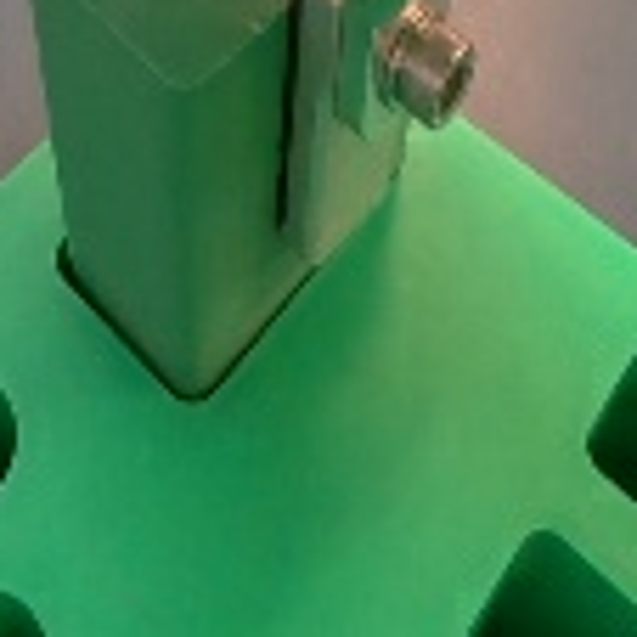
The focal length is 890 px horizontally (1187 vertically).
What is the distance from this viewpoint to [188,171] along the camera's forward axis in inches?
4.79

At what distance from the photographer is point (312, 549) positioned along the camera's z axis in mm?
138

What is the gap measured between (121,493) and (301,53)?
2.33 inches

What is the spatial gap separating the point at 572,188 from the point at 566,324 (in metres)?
0.09

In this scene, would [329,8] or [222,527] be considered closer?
[329,8]

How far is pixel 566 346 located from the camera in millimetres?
159

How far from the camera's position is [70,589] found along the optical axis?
132 mm

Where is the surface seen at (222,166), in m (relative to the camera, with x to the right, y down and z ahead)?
(-0.014, -0.016, 0.126)

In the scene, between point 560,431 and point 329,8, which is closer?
point 329,8

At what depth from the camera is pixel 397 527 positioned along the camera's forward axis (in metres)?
0.14

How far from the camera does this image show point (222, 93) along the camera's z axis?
118mm

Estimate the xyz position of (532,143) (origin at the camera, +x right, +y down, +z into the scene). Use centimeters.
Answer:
(5.8, -3.6, 25.3)

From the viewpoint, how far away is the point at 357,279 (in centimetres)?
16.3

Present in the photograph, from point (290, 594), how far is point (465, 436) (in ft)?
0.12

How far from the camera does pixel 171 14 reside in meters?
0.12

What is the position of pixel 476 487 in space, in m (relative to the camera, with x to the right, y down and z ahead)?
(0.025, 0.020, 0.145)

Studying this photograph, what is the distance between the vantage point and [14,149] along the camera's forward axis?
0.24 m

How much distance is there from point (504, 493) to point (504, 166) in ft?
0.18

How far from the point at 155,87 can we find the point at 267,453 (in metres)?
0.05

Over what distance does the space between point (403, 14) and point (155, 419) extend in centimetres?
6.4
